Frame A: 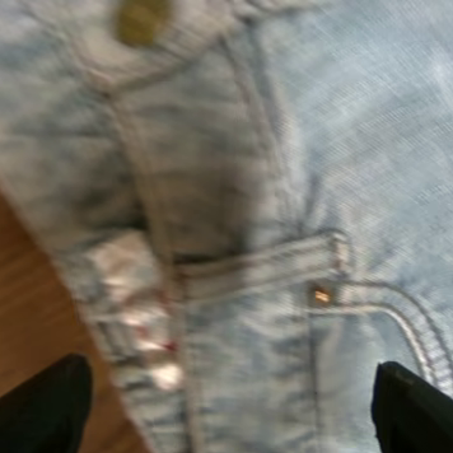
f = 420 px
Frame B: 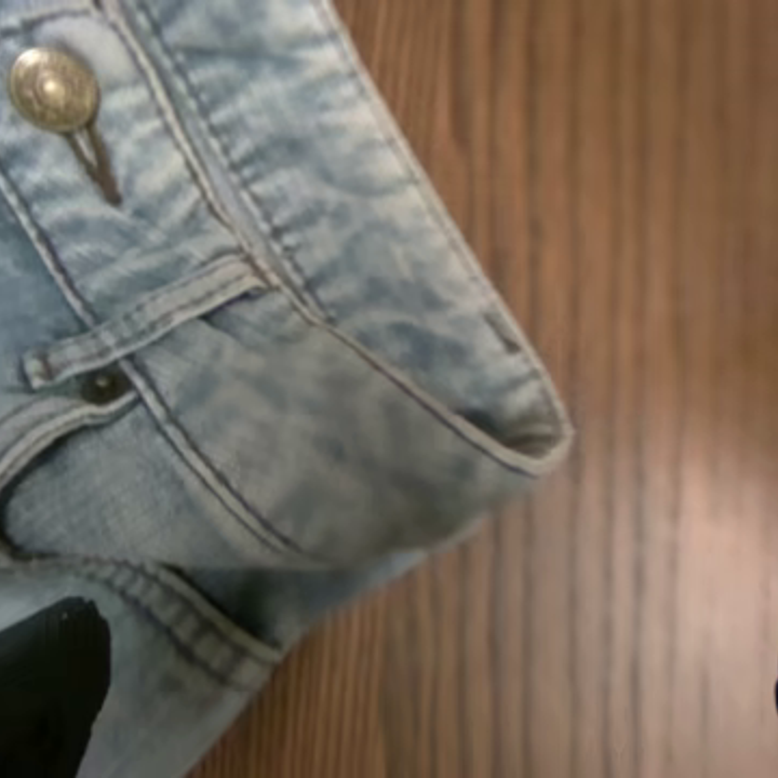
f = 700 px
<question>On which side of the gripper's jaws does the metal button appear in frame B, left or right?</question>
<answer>left</answer>
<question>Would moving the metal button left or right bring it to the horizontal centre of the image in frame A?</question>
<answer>right</answer>
